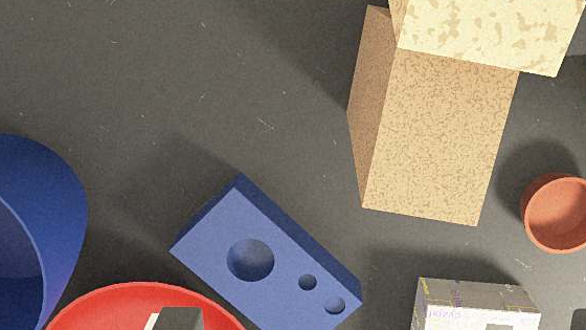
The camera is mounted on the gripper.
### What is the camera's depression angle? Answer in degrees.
71

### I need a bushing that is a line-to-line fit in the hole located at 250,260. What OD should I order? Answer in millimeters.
34

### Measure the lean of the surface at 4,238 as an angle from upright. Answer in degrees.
90

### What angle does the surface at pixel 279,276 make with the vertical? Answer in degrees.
90

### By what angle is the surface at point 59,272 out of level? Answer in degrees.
86

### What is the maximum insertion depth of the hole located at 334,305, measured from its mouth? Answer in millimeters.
4

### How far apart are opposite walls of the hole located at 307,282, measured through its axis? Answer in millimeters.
14

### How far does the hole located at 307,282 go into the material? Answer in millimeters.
6

